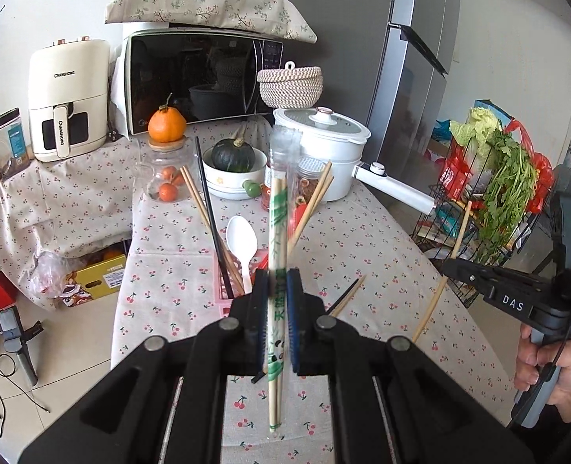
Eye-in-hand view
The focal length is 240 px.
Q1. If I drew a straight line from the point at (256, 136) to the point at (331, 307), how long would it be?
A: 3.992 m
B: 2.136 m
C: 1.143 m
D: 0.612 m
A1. D

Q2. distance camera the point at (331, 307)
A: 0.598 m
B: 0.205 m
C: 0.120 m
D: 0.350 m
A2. D

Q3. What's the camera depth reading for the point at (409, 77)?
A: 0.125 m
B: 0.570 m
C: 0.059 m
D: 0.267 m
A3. B

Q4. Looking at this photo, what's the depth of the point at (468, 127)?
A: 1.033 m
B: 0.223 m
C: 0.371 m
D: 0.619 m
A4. C

